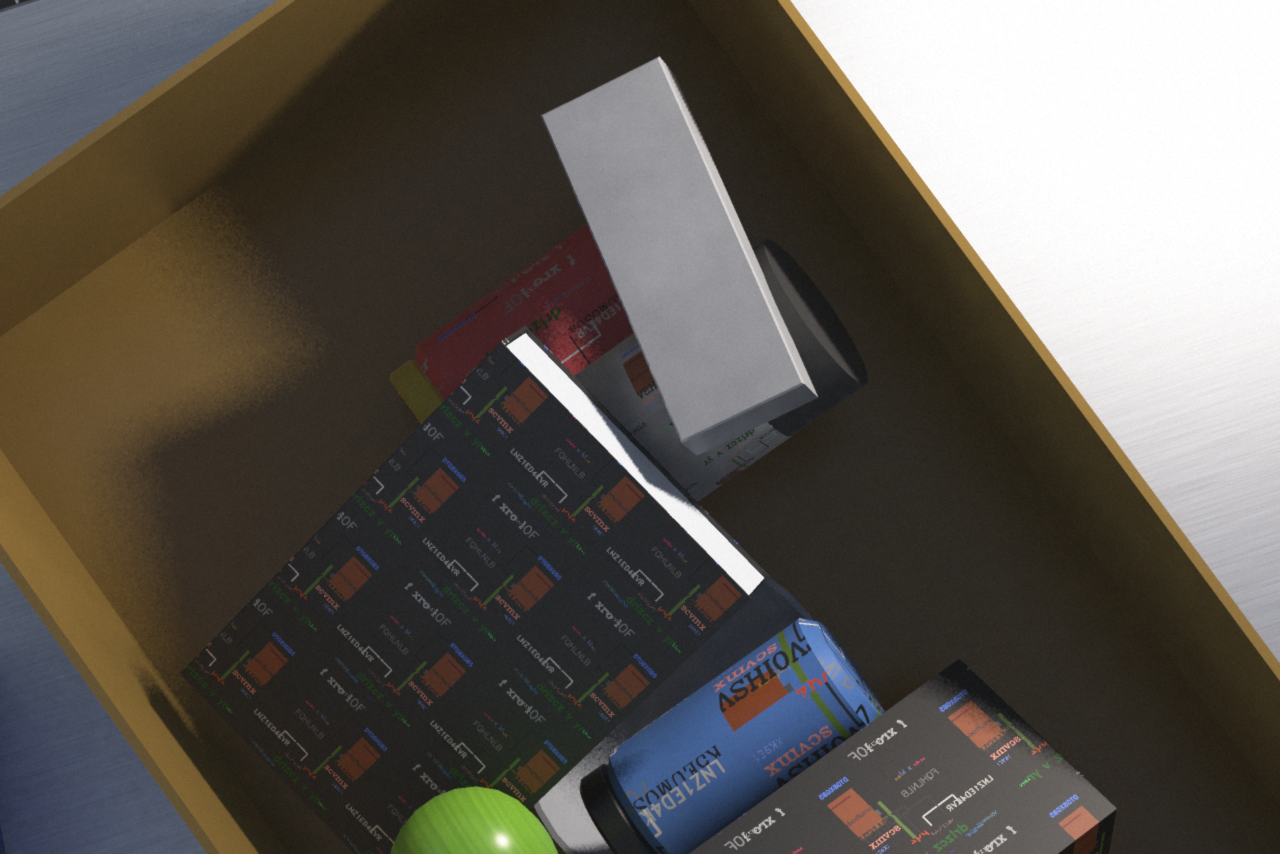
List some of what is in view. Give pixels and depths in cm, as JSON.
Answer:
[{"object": "book", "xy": [475, 606], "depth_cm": 144.3}, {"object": "jar", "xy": [730, 744], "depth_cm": 147.9}]

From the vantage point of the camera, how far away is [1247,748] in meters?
1.584

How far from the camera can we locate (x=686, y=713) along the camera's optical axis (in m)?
1.495

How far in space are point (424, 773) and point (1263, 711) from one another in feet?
1.194

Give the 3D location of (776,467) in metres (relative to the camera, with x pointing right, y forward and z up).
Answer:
(0.065, 1.619, -0.019)

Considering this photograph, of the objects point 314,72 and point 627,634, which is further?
point 314,72

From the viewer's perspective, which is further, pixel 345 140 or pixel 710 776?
pixel 345 140

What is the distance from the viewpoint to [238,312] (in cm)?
162.5

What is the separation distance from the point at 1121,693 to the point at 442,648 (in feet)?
1.151

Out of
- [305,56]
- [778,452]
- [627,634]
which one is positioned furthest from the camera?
[778,452]

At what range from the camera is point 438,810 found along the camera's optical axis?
141.4 cm

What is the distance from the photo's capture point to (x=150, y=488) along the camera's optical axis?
63.69 inches

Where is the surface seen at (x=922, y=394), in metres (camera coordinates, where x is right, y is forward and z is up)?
(0.134, 1.623, 0.015)

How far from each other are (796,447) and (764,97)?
167 mm

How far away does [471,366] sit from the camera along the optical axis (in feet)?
5.042

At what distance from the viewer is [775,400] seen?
4.617ft

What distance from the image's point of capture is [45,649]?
1.614 meters

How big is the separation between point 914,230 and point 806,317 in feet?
0.244
